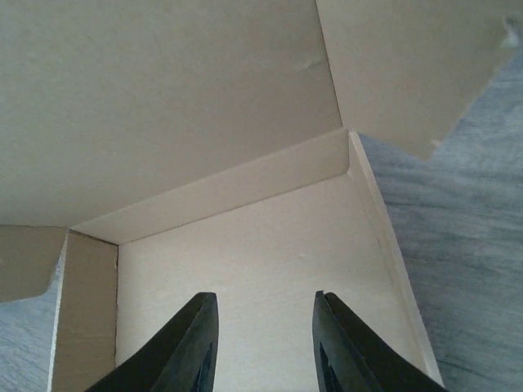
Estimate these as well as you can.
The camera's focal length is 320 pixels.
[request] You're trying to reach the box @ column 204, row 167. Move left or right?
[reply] Left.
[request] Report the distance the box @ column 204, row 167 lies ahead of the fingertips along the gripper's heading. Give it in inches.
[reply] 5.2 inches.
